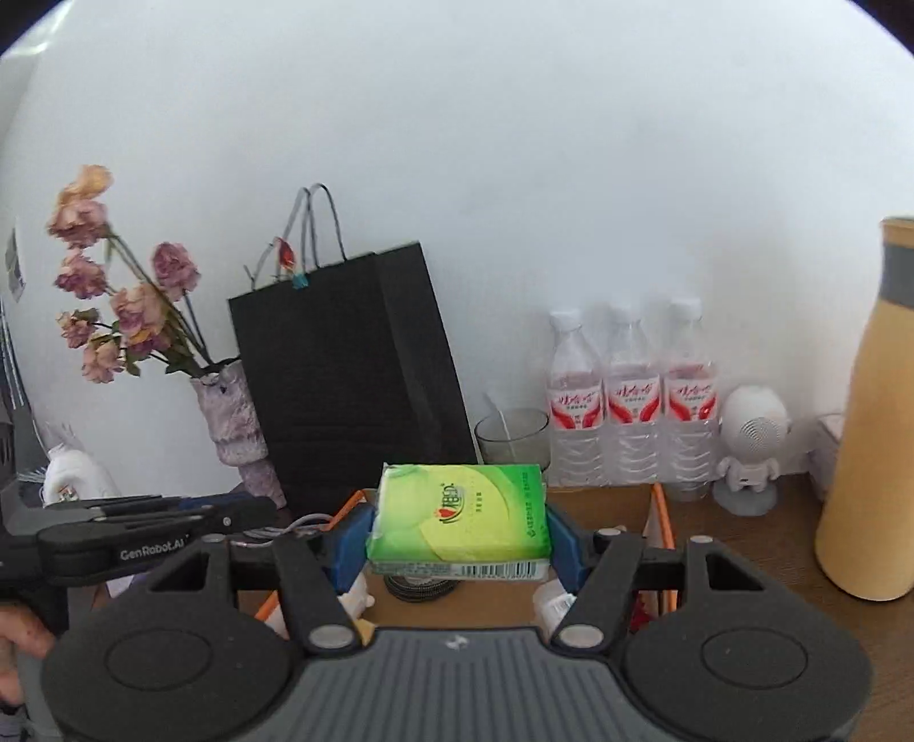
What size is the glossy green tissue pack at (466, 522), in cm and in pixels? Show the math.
Actual size ≈ 5.2 cm
Edges: (373, 522), (546, 522)
Size in the image = 546 − 373 = 173 px
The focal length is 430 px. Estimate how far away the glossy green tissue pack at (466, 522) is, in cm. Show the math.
Distance from the camera = focal length × actual size ÷ size in the image = 430 × 5.2 ÷ 173 = 12.9 cm
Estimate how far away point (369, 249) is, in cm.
48.7
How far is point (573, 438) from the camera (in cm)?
44.3
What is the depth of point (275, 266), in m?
0.482
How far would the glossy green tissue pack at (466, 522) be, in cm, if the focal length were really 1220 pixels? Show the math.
Distance from the camera = focal length × actual size ÷ size in the image = 1220 × 5.2 ÷ 173 = 36.7 cm
